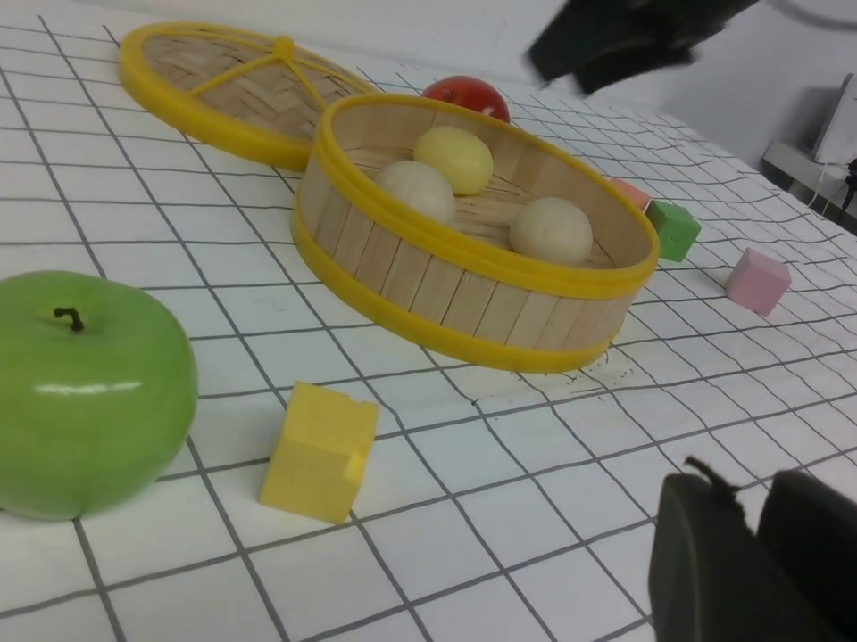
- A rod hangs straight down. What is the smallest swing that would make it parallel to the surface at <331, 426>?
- approximately 88°
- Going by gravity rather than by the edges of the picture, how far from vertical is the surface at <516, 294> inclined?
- approximately 6°
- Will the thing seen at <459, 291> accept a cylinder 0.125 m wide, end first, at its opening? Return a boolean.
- true
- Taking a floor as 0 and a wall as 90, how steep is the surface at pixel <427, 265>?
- approximately 86°
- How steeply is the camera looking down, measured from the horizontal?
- approximately 30°
